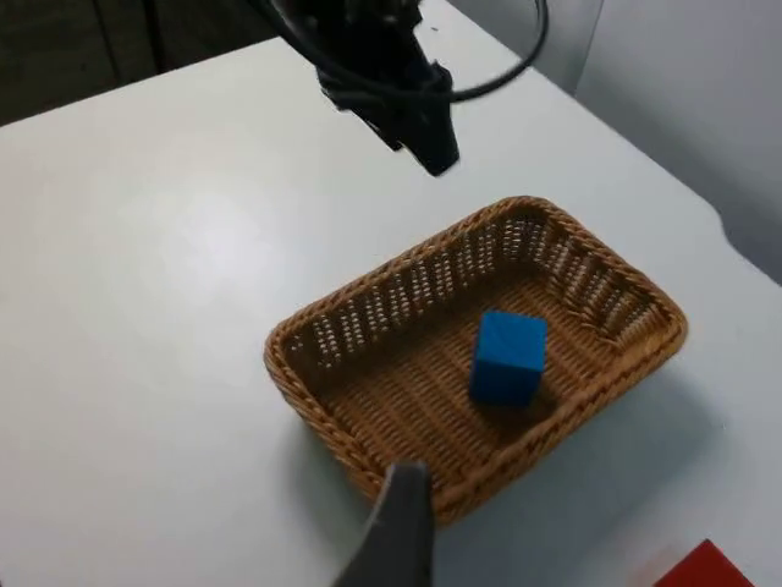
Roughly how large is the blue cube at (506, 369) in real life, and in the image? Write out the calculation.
Real span ~ 7.1 cm
Edge pixels: (501, 403), (516, 314)
Apparent span = sqrt((516 - 501)**2 + (403 - 314)**2) = 90 px
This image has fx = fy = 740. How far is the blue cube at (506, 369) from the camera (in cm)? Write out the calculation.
Depth = focal length * real span / apparent span = 740 * 7.1 / 90 = 58.4 cm
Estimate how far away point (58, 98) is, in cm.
183.3
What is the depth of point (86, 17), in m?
2.041
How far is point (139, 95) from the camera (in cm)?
81.0
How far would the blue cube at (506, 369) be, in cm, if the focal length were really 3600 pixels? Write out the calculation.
Depth = focal length * real span / apparent span = 3600 * 7.1 / 90 = 284.0 cm
